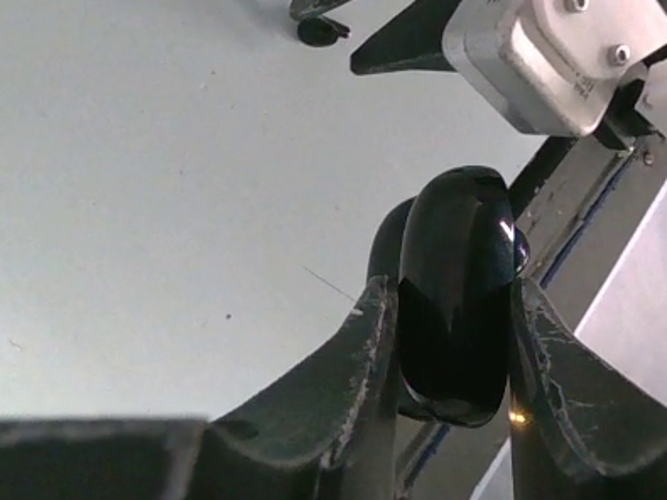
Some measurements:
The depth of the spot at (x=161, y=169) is 0.308 m.
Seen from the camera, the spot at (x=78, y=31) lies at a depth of 0.280 m.
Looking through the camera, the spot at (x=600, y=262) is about 0.543 m away.
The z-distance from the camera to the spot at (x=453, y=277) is 0.134 m.
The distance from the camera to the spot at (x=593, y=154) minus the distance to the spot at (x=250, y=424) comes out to 0.439 m.
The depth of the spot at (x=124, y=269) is 0.306 m.
